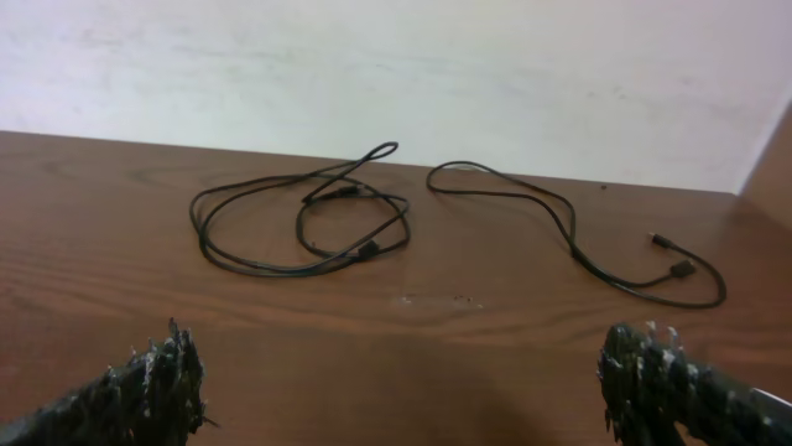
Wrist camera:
what sideways move puts the gripper in line with the small black plug at <683, 268>? Reply in plain English. Just about 0.294 m right.
would 0.63 m of forward travel leave the gripper short of the small black plug at <683, 268> no
